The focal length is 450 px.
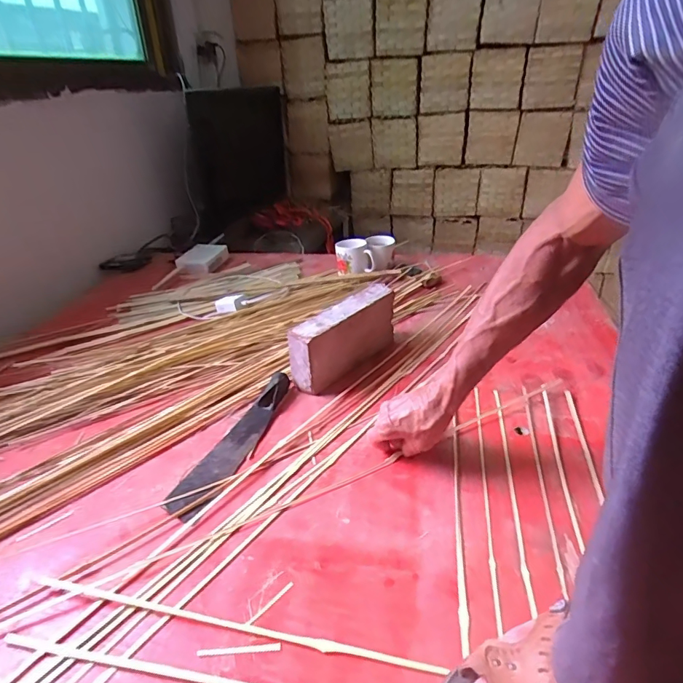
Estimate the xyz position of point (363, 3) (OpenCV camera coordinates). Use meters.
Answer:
(0.083, -1.256, 1.663)

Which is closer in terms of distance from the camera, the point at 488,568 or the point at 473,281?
the point at 488,568

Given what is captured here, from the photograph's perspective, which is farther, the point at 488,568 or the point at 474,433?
the point at 474,433

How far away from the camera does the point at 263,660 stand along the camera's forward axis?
412 mm

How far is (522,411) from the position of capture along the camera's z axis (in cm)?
68.6

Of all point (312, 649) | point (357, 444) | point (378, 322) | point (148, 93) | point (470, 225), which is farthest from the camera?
point (470, 225)

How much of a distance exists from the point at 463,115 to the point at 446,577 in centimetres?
172.8

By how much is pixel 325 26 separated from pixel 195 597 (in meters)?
1.842

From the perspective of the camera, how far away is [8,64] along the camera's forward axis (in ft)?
3.625

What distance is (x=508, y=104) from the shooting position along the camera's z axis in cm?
168.9

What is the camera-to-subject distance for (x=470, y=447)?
2.085 feet

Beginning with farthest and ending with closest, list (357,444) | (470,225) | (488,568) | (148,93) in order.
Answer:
(470,225), (148,93), (357,444), (488,568)

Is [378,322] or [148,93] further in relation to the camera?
[148,93]

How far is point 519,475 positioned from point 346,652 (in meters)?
0.310

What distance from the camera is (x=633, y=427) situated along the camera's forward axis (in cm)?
20.2

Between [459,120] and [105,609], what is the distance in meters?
1.865

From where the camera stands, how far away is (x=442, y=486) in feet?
1.894

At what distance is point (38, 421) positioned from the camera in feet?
2.250

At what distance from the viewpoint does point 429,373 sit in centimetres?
78.6

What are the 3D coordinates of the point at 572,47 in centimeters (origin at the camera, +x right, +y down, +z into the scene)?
(81.0, -103.0, 156.9)

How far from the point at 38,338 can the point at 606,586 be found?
1043mm

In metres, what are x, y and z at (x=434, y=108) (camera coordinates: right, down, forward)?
(0.361, -0.909, 1.743)

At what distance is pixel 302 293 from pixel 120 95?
865 millimetres
